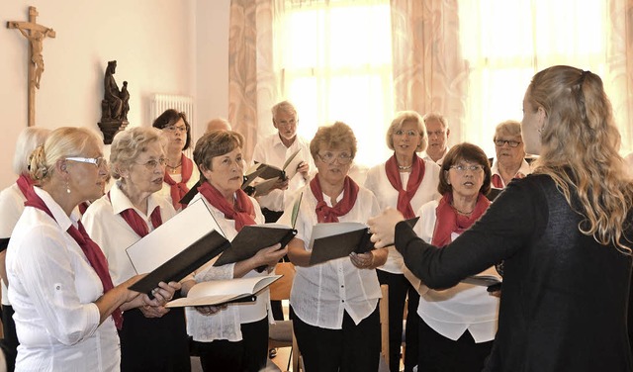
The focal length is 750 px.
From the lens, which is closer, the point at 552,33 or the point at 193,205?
the point at 193,205

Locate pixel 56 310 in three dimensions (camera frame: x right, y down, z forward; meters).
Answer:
(-0.76, 0.37, 2.21)

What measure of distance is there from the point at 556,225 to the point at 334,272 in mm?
1893

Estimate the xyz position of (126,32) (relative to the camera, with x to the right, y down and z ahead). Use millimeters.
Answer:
(-1870, -1511, 7383)

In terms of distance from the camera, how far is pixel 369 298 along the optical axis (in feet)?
11.8

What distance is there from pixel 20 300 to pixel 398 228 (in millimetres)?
1175

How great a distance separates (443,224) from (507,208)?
1691mm

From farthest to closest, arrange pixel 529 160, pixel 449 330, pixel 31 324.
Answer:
1. pixel 529 160
2. pixel 449 330
3. pixel 31 324

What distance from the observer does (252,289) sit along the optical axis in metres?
2.62

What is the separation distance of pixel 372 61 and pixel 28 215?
5968 mm

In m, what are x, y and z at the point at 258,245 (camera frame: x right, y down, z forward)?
(-0.23, 0.24, 3.00)

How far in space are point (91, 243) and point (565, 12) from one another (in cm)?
606

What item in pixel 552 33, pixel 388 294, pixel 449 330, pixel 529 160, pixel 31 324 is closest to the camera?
pixel 31 324

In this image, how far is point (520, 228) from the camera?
177 cm

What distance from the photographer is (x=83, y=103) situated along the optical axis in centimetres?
671

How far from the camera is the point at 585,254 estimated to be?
5.91ft

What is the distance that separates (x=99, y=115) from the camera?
6.96 m

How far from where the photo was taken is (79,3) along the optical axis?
22.0 feet

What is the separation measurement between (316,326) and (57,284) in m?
1.57

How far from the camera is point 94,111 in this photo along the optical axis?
22.6ft

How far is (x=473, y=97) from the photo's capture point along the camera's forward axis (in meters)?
7.55

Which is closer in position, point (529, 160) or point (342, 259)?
point (342, 259)

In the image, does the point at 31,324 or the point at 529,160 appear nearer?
the point at 31,324
